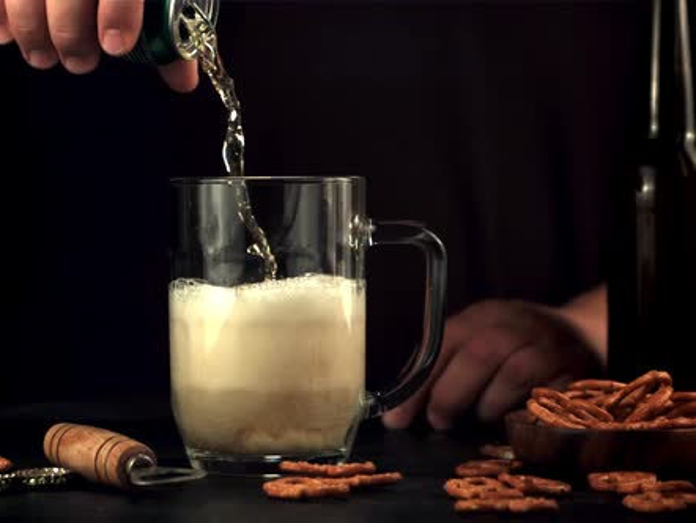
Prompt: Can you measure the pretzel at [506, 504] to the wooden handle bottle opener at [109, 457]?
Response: About 0.174 meters.

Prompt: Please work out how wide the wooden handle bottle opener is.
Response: About 0.023 meters.

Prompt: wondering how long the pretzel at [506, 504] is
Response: About 0.043 meters.

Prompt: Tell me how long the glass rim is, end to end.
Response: About 0.088 meters.

